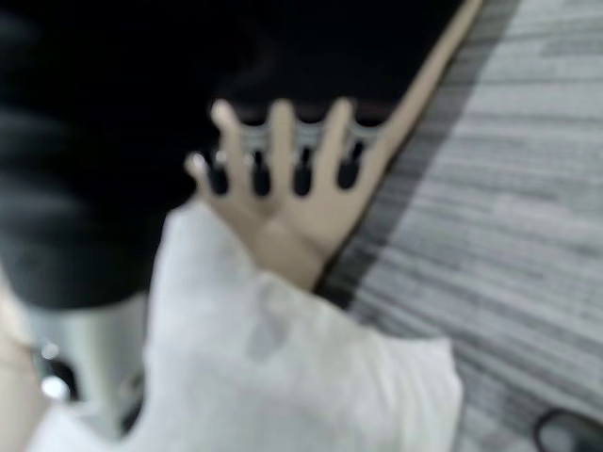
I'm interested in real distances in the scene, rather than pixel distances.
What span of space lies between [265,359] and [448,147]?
1.714ft

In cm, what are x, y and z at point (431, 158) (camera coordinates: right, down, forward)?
(27.2, -15.4, 56.1)

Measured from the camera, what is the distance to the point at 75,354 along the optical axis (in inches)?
2.87

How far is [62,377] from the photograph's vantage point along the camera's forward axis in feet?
0.25

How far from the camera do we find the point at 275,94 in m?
0.07

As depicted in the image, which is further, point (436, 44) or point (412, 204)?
point (412, 204)

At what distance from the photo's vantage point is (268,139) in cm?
13.1

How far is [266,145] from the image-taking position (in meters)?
0.13

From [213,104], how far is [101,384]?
0.08m

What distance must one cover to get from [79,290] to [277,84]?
0.07 m

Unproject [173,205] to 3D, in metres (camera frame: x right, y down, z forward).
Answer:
(-0.027, -0.008, 0.071)

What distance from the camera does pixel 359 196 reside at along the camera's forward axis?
0.50 m

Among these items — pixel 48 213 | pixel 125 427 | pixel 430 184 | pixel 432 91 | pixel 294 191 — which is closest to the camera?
pixel 48 213

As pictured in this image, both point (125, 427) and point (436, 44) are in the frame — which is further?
point (125, 427)

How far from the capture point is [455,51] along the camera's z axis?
25.87 inches

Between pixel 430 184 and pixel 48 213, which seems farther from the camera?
pixel 430 184

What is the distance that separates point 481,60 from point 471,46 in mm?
61

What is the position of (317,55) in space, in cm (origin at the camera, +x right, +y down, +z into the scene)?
(0.7, -4.2, 6.7)

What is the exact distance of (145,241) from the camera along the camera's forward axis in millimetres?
71

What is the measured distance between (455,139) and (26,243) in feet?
2.10

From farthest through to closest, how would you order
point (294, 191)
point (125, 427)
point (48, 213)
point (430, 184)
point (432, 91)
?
1. point (432, 91)
2. point (430, 184)
3. point (294, 191)
4. point (125, 427)
5. point (48, 213)

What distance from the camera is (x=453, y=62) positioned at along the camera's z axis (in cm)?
64.3

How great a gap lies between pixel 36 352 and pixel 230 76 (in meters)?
0.08
